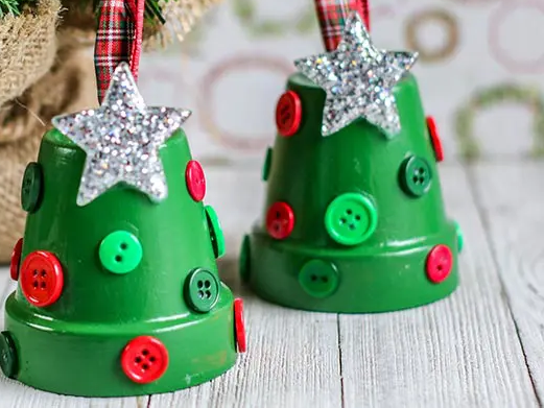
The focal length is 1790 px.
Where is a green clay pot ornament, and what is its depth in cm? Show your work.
Location: (117, 258)
Edges: (117, 396), (120, 67)
Apparent size = √((120 - 117)² + (396 - 67)²) = 329 px
Physical size ≈ 8.5 cm
Depth = focal length × physical size / apparent size = 1790 × 8.5 / 329 = 46.2 cm
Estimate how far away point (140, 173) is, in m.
0.46
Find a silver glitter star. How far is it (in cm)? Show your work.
Location: (122, 140)
Edges: (91, 201), (127, 65)
Apparent size = √((127 - 91)² + (201 - 65)²) = 141 px
Physical size ≈ 3.6 cm
Depth = focal length × physical size / apparent size = 1790 × 3.6 / 141 = 45.7 cm
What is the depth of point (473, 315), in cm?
51.4
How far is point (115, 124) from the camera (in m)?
0.46
